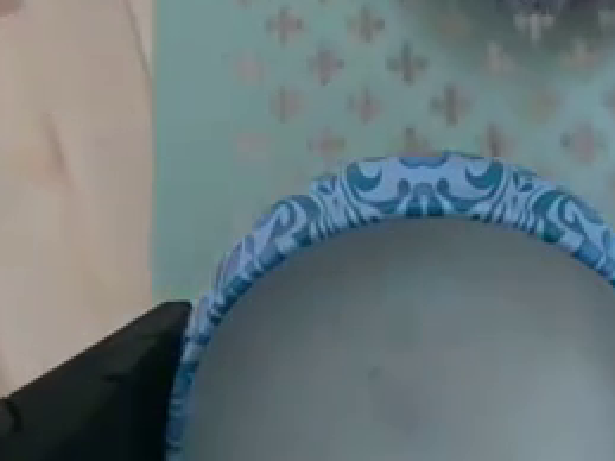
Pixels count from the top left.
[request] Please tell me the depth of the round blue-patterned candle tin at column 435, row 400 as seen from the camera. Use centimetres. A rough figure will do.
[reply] 9
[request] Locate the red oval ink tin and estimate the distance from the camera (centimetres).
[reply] not visible
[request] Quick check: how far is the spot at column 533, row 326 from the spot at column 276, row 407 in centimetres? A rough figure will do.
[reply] 3
